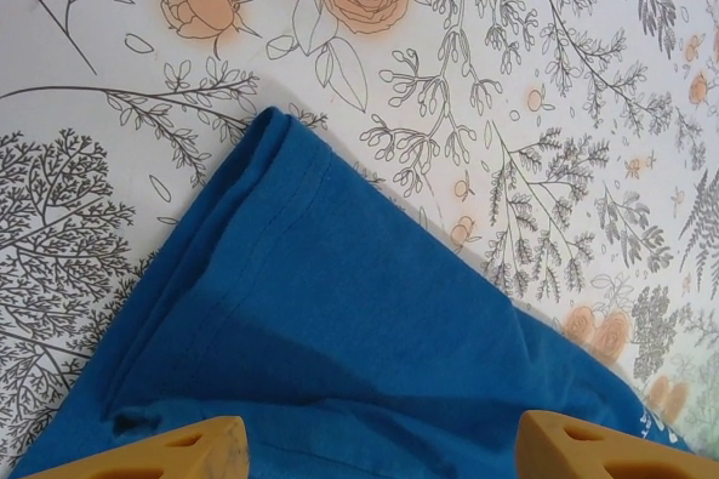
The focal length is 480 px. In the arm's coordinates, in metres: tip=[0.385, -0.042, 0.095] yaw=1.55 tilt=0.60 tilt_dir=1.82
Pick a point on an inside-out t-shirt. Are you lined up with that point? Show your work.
Inside-out t-shirt: at (353, 357)
Spot straight below the gripper: (250, 311)
Error right in the image: about 0.040 m
Error up in the image: about -0.029 m
Image right, in the arm's axes = (cos(yaw), sin(yaw)) = (cos(1.55), sin(1.55)) = (0.021, 1.000)
Image up, in the arm's axes = (-sin(yaw), cos(yaw)) = (-1.000, 0.021)
Move = error right * image right + error up * image up = 0.040 * (0.021, 1.000) + (-0.029) * (-1.000, 0.021) = (0.030, 0.039) m
New position = tip + move = (0.385, -0.042) + (0.030, 0.039) = (0.415, -0.003) m
Length of the move = sqrt(0.030^2 + 0.039^2) = 0.049 m
Lined up (within 0.02 m)? 0.049 >= 0.02, so no
